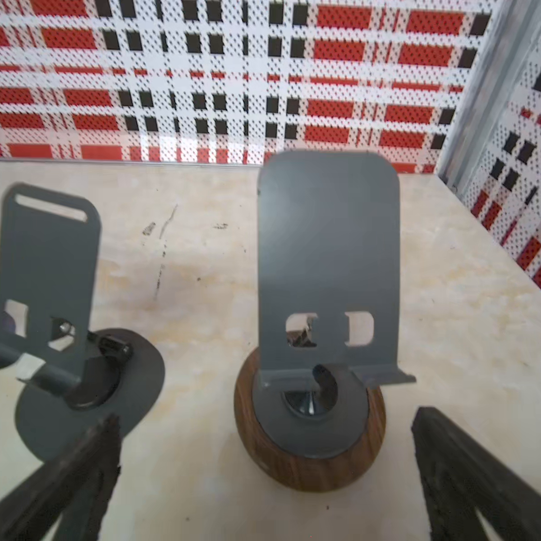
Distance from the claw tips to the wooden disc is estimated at 0.086 metres.
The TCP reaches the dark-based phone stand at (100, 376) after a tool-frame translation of 0.105 metres left, 0.061 metres down and 0.083 metres forward.
